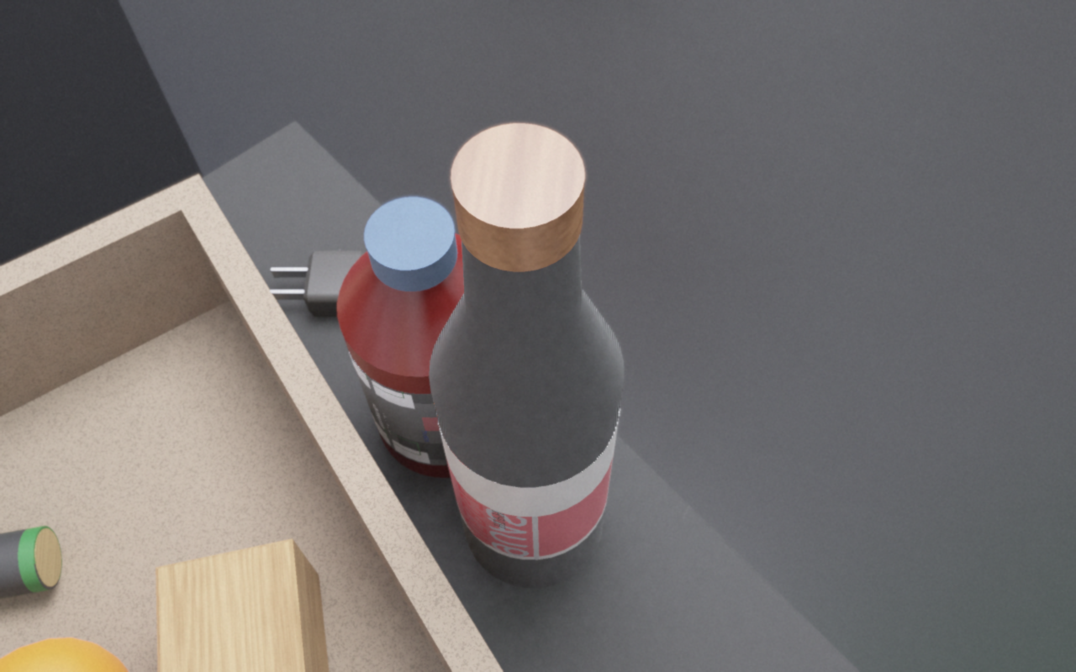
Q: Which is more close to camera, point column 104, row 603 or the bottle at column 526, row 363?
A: the bottle at column 526, row 363
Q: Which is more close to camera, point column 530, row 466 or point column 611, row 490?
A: point column 530, row 466
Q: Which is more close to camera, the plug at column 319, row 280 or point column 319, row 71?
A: the plug at column 319, row 280
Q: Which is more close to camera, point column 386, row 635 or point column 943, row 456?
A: point column 386, row 635
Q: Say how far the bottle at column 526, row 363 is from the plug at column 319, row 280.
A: 225 mm
